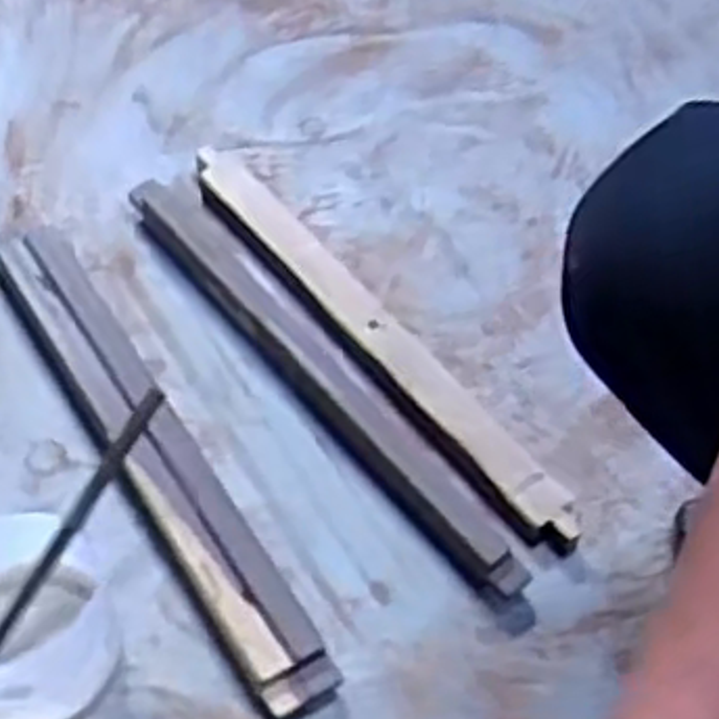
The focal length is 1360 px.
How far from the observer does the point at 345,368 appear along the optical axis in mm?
825

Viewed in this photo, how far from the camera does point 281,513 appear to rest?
785mm

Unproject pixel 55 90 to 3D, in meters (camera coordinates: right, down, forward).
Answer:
(-0.217, -0.192, 0.972)

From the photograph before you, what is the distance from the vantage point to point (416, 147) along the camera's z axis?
0.946 metres

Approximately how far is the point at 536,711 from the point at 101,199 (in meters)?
0.437

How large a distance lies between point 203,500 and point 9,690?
161 millimetres

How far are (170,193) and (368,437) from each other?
222 mm

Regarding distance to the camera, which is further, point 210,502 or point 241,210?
point 241,210

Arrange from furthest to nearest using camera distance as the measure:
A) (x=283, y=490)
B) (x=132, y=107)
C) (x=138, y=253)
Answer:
(x=132, y=107)
(x=138, y=253)
(x=283, y=490)

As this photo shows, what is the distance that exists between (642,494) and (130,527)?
298 millimetres

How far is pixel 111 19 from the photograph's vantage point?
1.019 m

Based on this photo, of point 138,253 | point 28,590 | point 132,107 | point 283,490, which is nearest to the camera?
point 28,590

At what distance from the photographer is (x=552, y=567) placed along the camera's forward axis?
0.767 m

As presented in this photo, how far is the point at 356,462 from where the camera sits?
80.2 centimetres

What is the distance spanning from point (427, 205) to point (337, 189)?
0.063m

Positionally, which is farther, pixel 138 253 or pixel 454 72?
pixel 454 72

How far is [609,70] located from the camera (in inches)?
39.52

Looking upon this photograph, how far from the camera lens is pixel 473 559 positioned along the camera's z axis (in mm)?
767

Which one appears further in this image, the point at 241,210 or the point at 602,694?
the point at 241,210

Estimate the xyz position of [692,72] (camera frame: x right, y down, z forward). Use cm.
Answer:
(24.9, -21.4, 100.5)

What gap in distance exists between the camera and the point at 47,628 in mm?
726

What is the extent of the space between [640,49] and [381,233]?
0.892ft

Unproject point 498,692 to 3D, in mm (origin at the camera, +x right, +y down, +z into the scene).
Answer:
(75, 179, 733)
